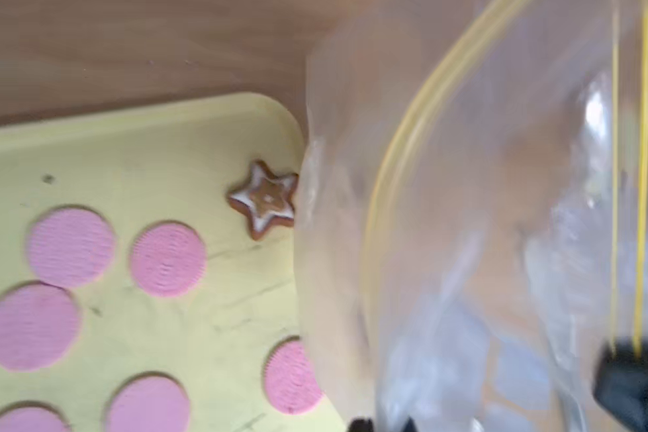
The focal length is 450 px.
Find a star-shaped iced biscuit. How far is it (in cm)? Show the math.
Position in the image: (262, 200)
Endpoints: (250, 169), (287, 225)
Span in pixels = √((287 − 250)² + (225 − 169)²) = 67 px
Actual span ≈ 4.5 cm
Distance = focal length × actual span / span in pixels = 450 × 4.5 / 67 = 30.2 cm
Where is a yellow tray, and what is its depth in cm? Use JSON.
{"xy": [143, 163], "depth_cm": 28.9}
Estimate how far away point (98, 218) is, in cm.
27.0
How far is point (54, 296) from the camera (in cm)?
25.4
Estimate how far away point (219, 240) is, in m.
0.297
